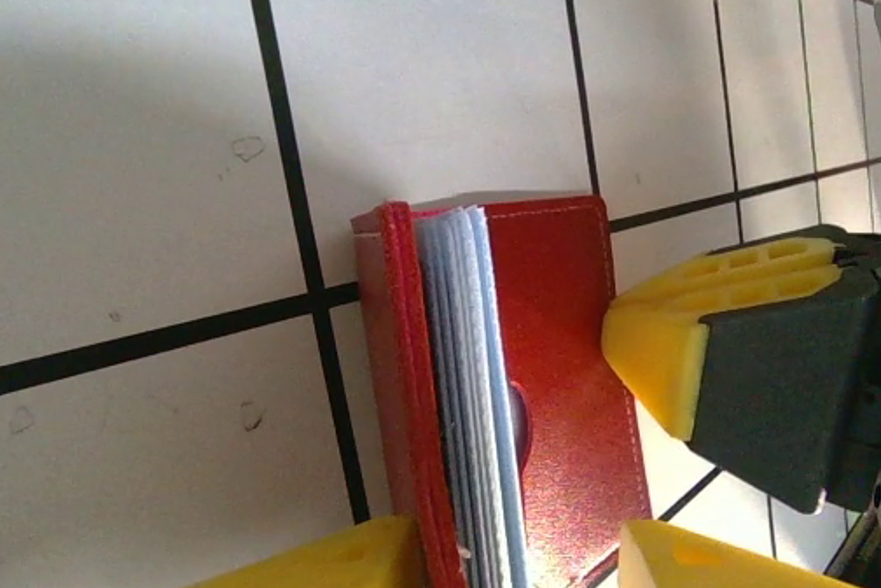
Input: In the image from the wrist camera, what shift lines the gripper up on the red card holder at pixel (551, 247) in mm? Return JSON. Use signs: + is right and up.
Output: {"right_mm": 9, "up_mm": 6}
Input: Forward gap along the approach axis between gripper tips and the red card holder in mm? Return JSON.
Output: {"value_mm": 95}
